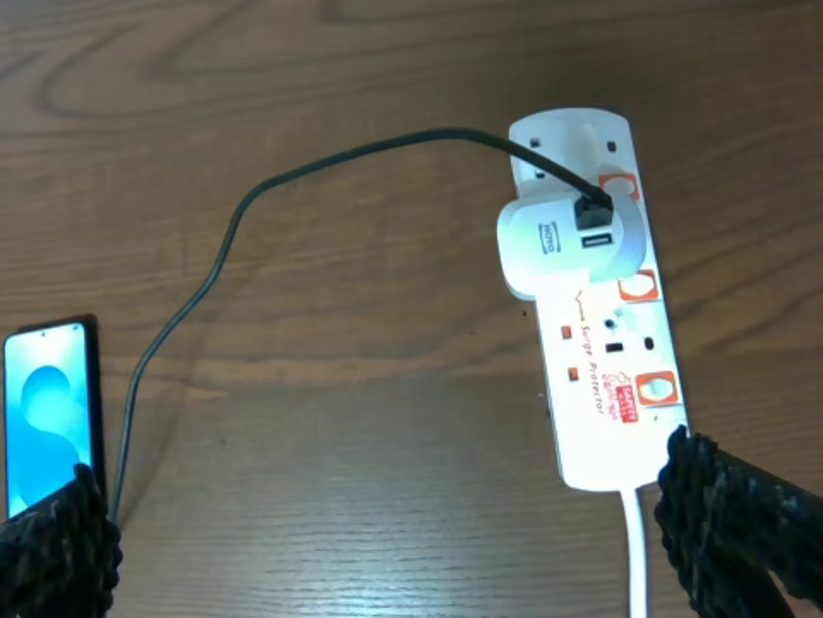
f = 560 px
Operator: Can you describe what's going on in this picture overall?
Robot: A white surge protector strip lies on a dark wooden surface with a white charger plugged into it. A black cable runs from the charger across to the left, where a phone with a bright blue screen is lying. Two dark, textured gripper fingers reach in from the bottom corners.
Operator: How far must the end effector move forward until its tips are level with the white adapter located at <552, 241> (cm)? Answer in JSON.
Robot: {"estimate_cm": 18.8}
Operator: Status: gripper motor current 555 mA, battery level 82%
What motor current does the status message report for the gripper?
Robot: 555 mA
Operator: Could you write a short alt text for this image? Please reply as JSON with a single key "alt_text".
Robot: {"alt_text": "A power strip with a white charger and black cable on a wooden surface, with a phone at the left and gripper fingers at the bottom corners."}
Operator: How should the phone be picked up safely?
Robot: Grip it gently by its side edges and avoid pressing on the screen.
